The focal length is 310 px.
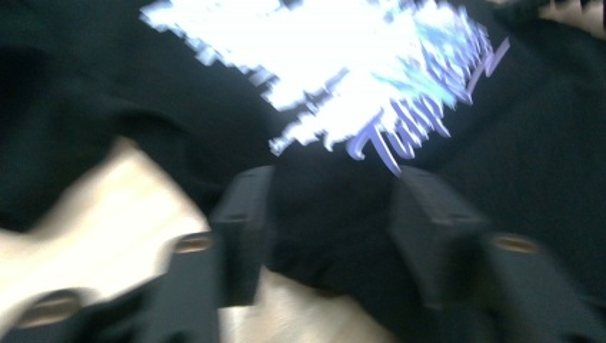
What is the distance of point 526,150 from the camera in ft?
0.649

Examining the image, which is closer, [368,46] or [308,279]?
[308,279]

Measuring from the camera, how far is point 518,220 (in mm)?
169

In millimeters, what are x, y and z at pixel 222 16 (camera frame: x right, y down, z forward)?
(-61, -117, 231)

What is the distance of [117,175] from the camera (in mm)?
151

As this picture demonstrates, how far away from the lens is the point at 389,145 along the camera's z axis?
7.20 inches

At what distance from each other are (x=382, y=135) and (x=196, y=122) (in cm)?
10.7

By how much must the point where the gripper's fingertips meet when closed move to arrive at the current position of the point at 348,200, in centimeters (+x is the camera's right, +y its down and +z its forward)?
(1.3, 0.7, 4.4)

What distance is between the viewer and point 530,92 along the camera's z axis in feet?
0.765

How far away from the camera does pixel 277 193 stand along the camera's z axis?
0.499 ft

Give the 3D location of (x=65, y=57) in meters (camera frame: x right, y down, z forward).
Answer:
(-0.135, -0.065, 0.174)

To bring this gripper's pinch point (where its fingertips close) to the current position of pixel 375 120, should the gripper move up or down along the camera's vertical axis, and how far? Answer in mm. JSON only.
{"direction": "up", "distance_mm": 39}

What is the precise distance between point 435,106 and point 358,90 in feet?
0.176

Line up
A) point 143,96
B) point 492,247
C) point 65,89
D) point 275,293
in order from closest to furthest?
point 492,247, point 275,293, point 65,89, point 143,96

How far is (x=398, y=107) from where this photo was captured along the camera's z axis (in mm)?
202

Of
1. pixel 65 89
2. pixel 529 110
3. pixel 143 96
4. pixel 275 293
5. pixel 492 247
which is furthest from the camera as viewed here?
pixel 529 110

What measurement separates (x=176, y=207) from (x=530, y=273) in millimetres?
135

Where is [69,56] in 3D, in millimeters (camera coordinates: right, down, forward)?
(-136, -67, 179)

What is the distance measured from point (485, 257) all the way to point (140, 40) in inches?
8.88

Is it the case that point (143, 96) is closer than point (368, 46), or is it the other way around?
point (143, 96)

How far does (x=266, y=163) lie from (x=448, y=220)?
0.105 metres

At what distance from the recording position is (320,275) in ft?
0.441

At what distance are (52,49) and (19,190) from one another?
98 millimetres

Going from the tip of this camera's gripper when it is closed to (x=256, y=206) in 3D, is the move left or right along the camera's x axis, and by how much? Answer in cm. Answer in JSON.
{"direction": "left", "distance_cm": 2.2}

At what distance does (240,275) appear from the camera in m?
0.073

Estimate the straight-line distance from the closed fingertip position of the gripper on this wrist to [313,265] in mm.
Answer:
41

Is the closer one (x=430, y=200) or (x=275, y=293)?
(x=430, y=200)
